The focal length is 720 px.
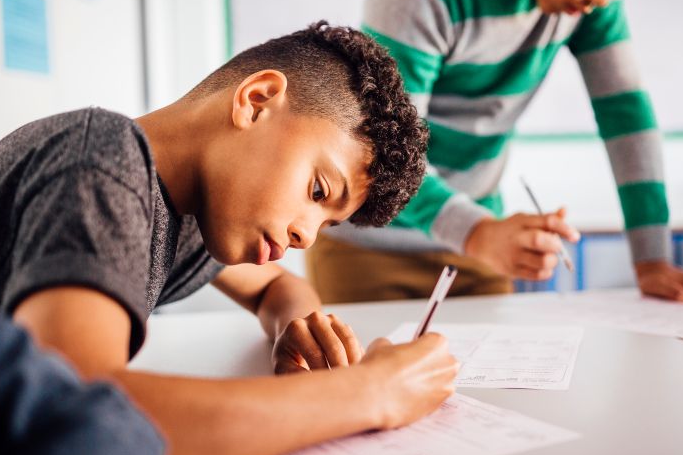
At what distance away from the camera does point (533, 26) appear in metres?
1.43

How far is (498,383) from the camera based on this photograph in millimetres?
794

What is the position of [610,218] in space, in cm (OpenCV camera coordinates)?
(113, -4, 293)

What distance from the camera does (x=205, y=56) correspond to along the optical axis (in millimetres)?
3172

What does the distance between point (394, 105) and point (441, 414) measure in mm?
420

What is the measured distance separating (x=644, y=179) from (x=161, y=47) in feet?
7.16

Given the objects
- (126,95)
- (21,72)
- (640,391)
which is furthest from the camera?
(126,95)

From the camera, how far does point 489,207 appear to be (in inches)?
60.7

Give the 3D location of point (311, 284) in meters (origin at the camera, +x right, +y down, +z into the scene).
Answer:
(-0.06, 0.12, 1.56)

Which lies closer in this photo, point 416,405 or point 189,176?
point 416,405

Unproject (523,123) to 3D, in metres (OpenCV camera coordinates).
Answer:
(0.87, -0.50, 3.37)

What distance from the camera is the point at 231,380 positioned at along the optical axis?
579 mm

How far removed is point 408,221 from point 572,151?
2316mm

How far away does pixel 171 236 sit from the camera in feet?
3.00

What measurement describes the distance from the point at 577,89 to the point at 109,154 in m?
3.08

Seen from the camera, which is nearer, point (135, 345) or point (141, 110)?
point (135, 345)

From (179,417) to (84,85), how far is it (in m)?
1.92

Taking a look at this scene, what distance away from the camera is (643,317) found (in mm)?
1138

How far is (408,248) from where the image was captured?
145cm

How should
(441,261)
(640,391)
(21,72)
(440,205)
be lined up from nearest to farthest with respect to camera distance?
1. (640,391)
2. (440,205)
3. (441,261)
4. (21,72)

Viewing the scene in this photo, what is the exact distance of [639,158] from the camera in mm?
1456

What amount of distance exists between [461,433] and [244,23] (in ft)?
9.38

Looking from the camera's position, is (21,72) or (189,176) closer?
(189,176)
